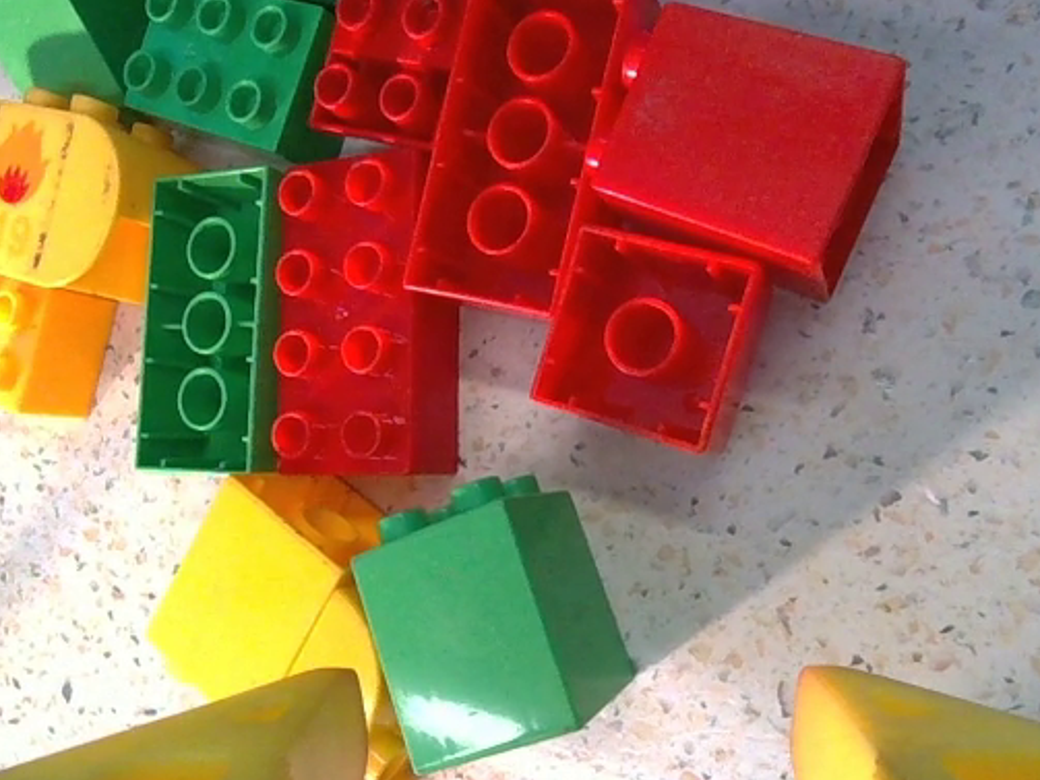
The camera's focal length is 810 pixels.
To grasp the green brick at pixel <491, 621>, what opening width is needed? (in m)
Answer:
Roughly 0.042 m
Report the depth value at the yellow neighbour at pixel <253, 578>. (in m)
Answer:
Roughly 0.148 m
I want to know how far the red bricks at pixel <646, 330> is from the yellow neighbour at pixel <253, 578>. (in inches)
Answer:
Roughly 3.3 in
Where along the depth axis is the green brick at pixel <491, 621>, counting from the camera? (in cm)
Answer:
Roughly 13.0 cm
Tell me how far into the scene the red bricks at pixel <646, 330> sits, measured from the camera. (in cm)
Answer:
Roughly 13.6 cm
